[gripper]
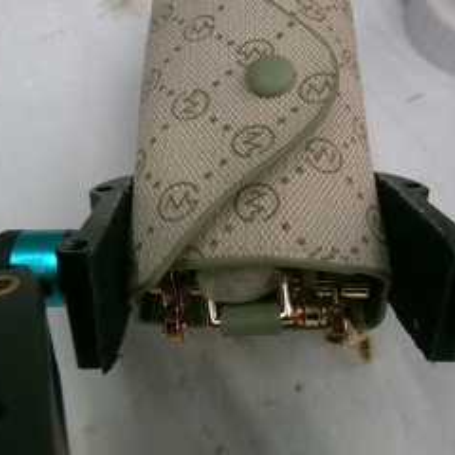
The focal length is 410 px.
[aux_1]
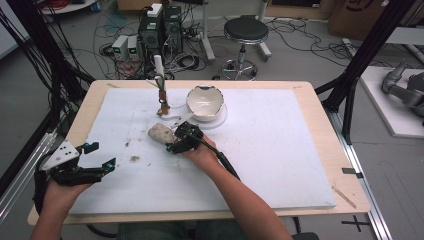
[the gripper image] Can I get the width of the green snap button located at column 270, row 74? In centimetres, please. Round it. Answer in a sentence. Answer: Edge to edge, the green snap button located at column 270, row 74 spans 1cm.
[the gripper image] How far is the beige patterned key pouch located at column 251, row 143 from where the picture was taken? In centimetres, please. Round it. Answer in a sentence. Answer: Along the camera's viewing axis, the beige patterned key pouch located at column 251, row 143 is 9cm out.
